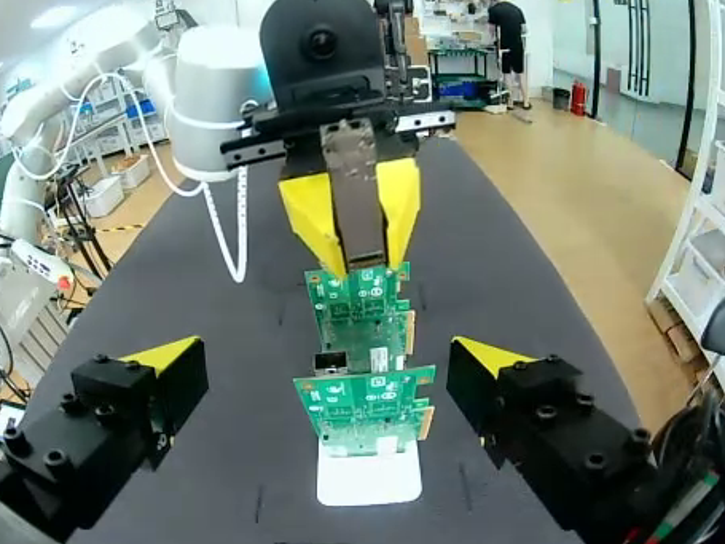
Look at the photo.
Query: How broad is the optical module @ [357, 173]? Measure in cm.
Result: 1.4 centimetres, roughly.
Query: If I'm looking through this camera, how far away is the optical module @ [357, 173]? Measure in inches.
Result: Close to 3.8 inches.
